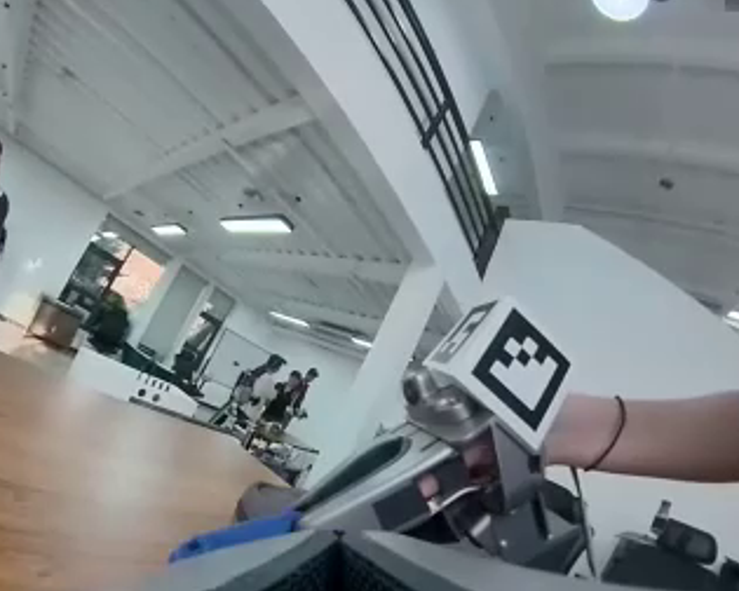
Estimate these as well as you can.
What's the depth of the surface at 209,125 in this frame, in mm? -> about 2844 millimeters
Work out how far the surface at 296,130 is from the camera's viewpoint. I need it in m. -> about 2.543 meters
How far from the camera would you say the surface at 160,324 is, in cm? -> about 494.9 centimeters
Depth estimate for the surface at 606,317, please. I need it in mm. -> about 2916 millimeters
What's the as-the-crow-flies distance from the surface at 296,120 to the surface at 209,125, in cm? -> about 120.3 centimeters
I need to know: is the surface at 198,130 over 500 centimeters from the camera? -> no
